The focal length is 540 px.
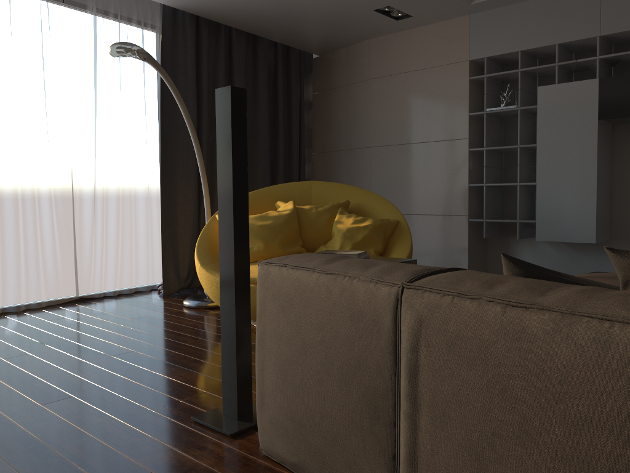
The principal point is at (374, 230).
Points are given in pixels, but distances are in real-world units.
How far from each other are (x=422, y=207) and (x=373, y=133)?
966 mm

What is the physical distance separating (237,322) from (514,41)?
143 inches

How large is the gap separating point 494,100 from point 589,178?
3.88 feet

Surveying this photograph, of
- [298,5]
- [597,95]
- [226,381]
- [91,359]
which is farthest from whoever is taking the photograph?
[298,5]

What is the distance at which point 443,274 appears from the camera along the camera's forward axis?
4.17 feet

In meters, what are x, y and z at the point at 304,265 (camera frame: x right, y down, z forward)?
(-0.21, 0.10, 1.61)

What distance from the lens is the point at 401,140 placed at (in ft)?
17.7

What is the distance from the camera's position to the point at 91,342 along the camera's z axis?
128 inches

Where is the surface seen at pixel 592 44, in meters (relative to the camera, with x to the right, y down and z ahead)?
(1.76, -1.51, 4.38)

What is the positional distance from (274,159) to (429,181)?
1835 millimetres

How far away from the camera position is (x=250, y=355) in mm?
2087

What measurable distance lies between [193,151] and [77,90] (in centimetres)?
102

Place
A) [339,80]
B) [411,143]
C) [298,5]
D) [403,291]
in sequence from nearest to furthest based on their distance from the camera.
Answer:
1. [403,291]
2. [298,5]
3. [411,143]
4. [339,80]

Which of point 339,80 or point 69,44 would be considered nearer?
point 69,44

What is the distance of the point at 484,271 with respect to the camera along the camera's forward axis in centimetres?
524

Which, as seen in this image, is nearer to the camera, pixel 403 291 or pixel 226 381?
pixel 403 291

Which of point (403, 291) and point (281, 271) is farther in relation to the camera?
point (281, 271)

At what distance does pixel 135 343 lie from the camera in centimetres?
324

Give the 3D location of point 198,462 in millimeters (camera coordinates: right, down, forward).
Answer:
(-573, 753, 1760)

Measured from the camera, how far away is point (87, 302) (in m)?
4.53

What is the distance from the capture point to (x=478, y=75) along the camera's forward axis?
5.03m

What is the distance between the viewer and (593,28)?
13.7ft

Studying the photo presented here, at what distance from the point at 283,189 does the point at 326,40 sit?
2.10 metres
